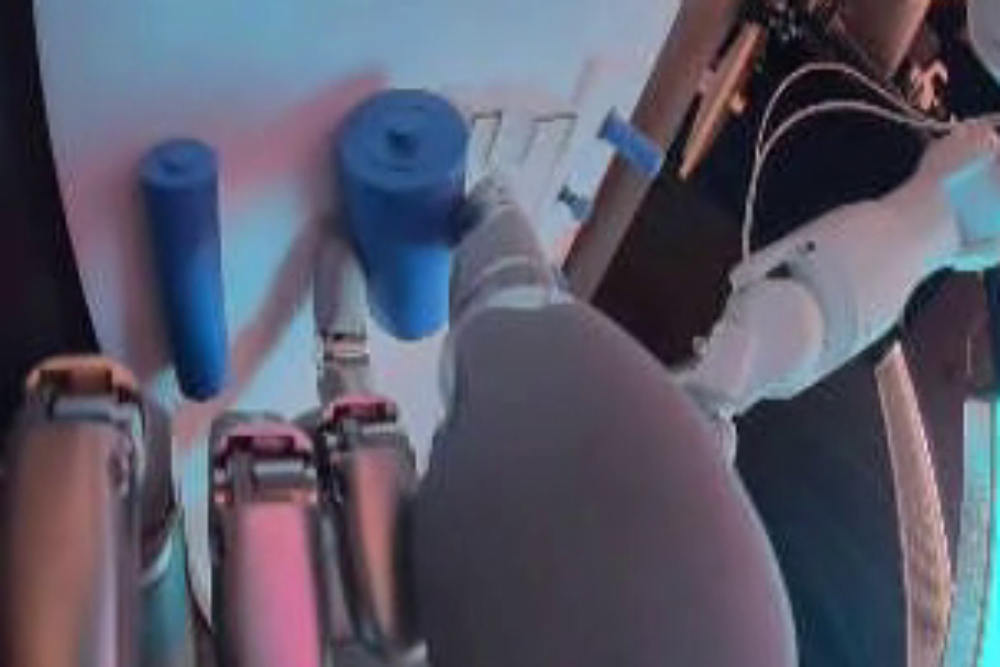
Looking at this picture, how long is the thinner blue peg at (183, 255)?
0.048 m
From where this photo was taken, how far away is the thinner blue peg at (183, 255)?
0.076 m
